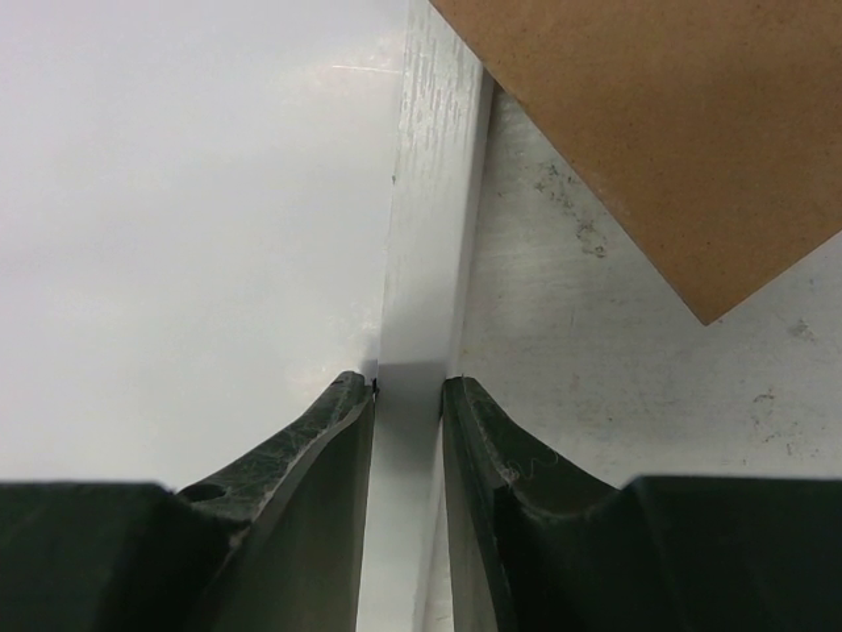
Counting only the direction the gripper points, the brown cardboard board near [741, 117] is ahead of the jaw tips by 1.7cm.
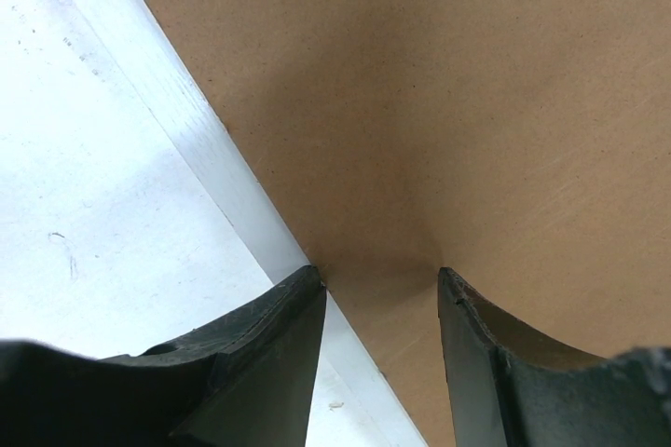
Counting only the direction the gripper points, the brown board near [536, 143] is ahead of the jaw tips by 2.6cm.
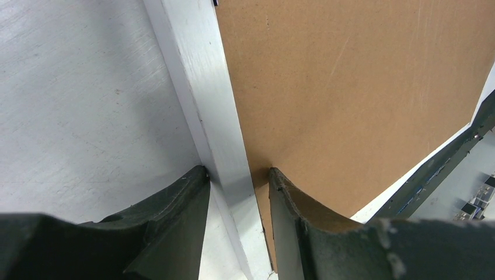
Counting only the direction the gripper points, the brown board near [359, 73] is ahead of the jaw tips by 5.4cm.
